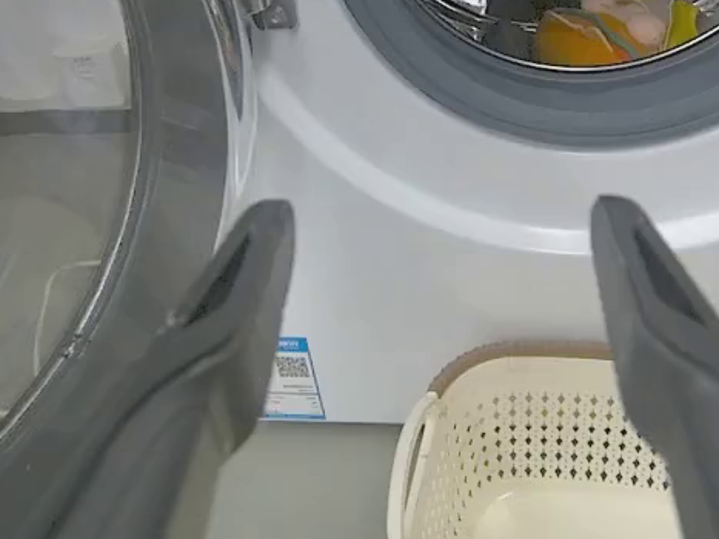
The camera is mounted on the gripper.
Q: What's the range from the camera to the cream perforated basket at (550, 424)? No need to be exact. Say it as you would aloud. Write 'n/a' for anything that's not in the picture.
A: Sixty-two centimetres
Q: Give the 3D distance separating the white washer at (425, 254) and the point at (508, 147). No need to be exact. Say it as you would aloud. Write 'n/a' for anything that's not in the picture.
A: Ten centimetres
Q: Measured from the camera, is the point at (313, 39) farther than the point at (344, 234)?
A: Nope
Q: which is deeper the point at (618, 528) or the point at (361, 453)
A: The point at (361, 453)
